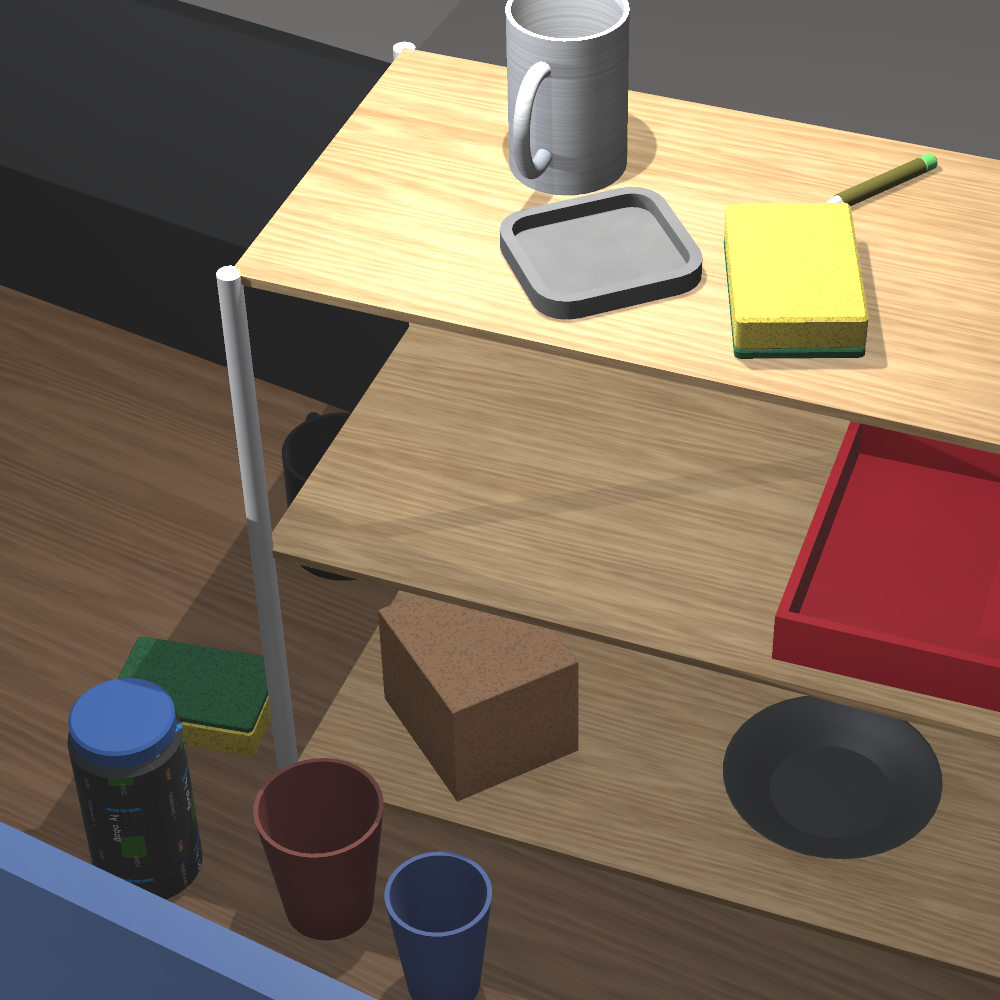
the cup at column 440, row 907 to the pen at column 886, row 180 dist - 0.5 m
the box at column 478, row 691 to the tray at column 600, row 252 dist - 0.4 m
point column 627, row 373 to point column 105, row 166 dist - 0.9 m
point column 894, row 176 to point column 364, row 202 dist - 0.3 m
